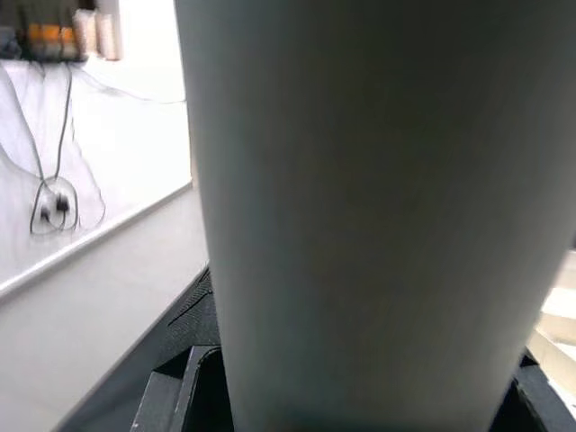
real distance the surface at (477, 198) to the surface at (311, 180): 0.020 m
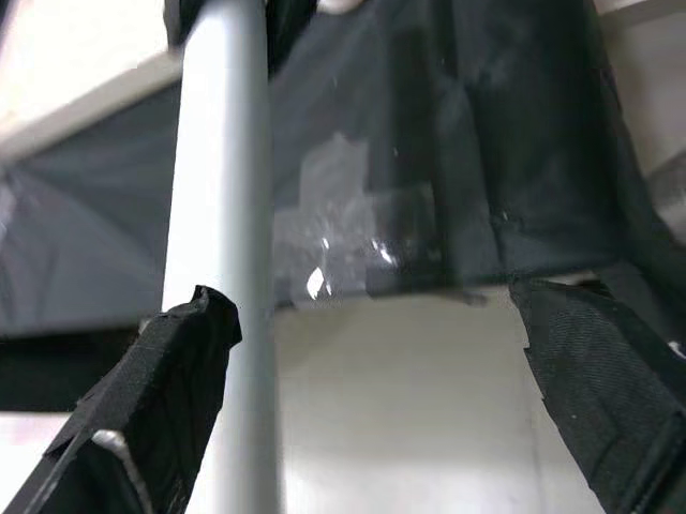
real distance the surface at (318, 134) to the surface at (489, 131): 0.153 m
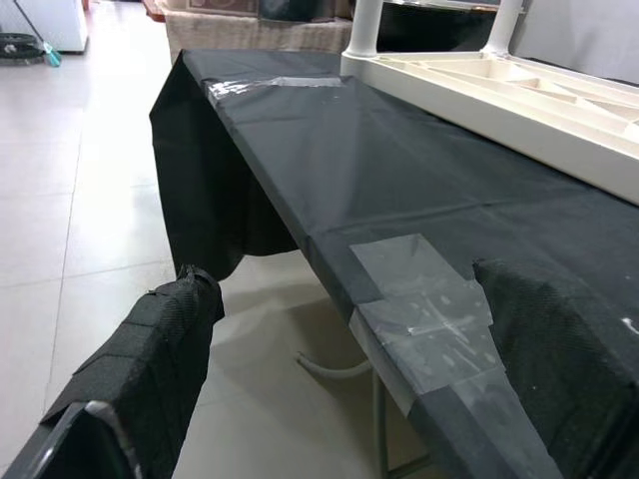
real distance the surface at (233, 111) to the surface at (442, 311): 0.337 m
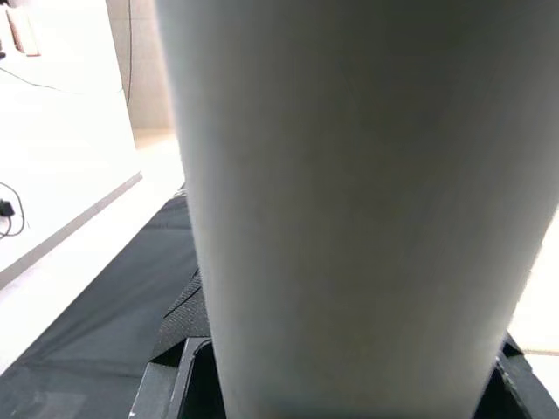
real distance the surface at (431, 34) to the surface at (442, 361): 0.047 m
